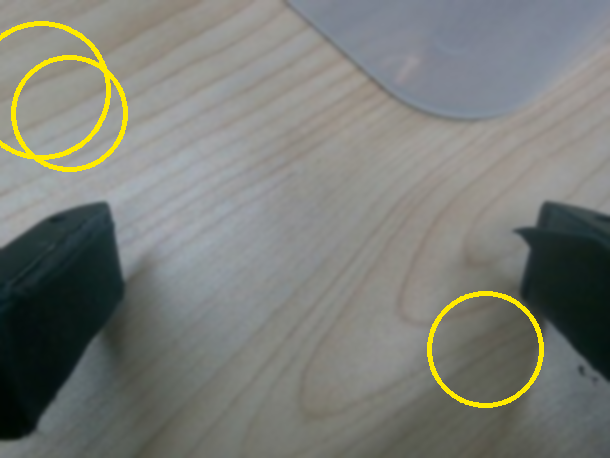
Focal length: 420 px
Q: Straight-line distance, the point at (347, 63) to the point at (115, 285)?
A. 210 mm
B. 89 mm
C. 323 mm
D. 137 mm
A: B
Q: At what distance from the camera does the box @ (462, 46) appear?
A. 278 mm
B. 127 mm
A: B
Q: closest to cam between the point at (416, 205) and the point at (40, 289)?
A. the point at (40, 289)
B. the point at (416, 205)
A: A
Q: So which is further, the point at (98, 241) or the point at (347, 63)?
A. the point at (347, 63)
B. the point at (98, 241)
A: A
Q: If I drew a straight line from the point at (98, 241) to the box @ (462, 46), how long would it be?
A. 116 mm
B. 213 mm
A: A
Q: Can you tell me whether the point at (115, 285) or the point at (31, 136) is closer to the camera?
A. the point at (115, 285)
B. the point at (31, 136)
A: A
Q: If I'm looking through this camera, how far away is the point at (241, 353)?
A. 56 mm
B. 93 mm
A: B
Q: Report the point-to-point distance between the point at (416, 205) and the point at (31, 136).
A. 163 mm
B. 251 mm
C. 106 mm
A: C
